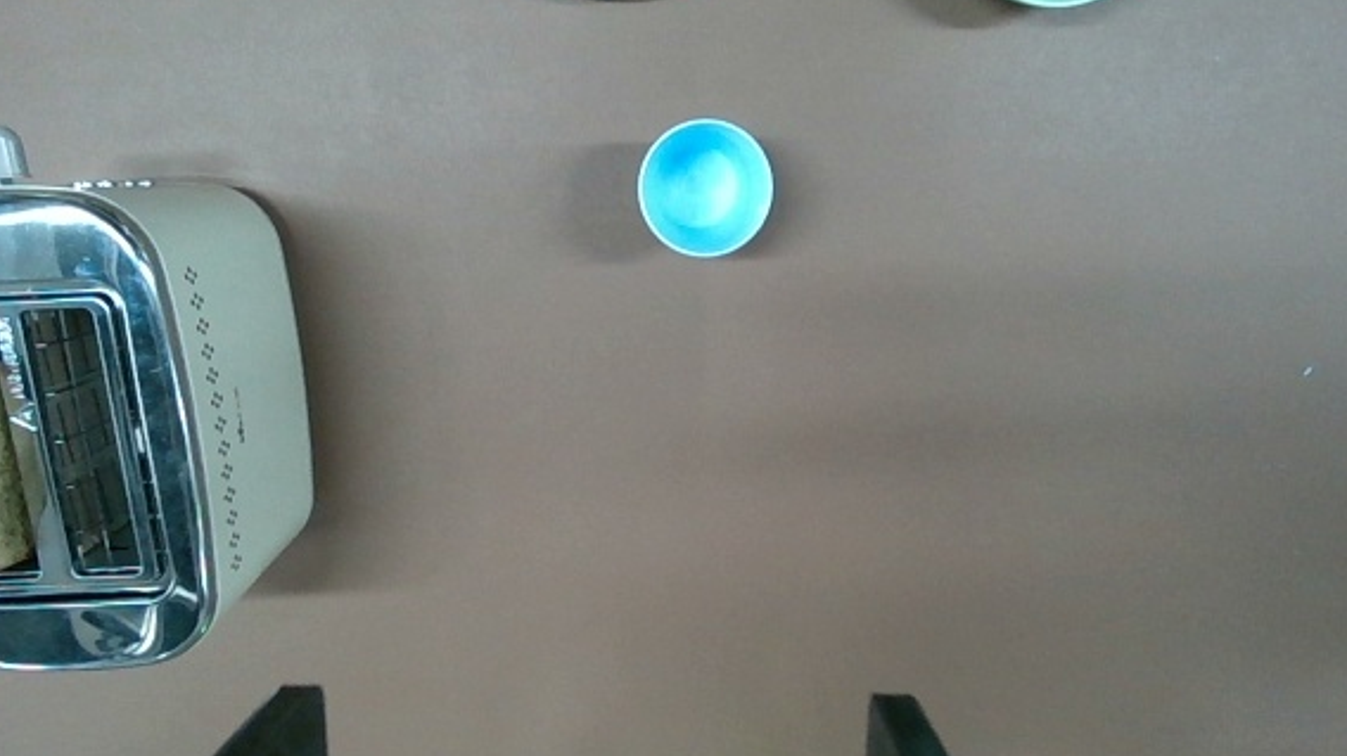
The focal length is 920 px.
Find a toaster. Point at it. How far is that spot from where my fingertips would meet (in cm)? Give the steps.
Where the fingertips would meet: at (599, 743), depth ~ 16.4 cm
Toaster: at (124, 304), depth ~ 43.9 cm
Ahead = object depth - fingertip depth = 43.9 - 16.4 = 27.5 cm
Right of the fingertips ~ -24.6 cm
Down from the fingertips ~ -10.7 cm
Total distance = sqrt(ahead**2 + right**2 + down**2) = sqrt(27.5**2 + (-24.6)**2 + (-10.7)**2) = 38.4 cm
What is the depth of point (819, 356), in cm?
63.4
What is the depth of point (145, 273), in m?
0.438
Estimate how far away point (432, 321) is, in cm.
62.2
